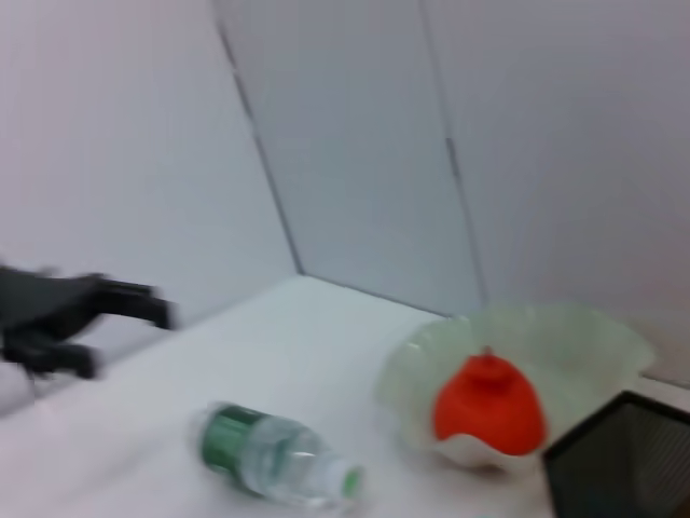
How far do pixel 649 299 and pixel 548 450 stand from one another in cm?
24.5

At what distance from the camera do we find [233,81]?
0.924 meters

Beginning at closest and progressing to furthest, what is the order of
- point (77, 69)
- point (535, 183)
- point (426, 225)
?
1. point (535, 183)
2. point (426, 225)
3. point (77, 69)

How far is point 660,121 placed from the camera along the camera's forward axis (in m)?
0.460

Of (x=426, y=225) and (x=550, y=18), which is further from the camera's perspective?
(x=426, y=225)

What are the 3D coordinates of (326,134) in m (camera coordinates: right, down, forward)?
(-0.032, -0.156, 0.805)

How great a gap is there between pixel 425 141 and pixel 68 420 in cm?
51.5

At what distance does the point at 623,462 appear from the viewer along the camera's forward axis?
374 mm

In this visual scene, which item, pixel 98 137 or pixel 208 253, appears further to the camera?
pixel 208 253

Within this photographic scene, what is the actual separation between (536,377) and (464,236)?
163 millimetres

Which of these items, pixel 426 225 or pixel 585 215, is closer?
pixel 585 215

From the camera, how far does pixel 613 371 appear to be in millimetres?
526

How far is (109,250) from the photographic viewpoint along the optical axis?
34.42 inches

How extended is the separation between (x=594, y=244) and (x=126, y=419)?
523mm

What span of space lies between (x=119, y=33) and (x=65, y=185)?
0.203 m

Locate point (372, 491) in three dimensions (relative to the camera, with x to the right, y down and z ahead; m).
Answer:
(0.016, 0.180, 0.511)

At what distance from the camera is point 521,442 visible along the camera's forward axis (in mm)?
483

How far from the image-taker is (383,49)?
2.146 feet

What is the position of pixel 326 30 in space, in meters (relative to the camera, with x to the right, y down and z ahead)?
(-0.029, -0.250, 0.715)

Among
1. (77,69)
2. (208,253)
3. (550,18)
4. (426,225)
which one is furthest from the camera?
(208,253)

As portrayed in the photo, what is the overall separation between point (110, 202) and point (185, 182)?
0.104 m

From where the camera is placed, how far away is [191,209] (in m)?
0.923

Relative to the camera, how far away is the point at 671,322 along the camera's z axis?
521 millimetres
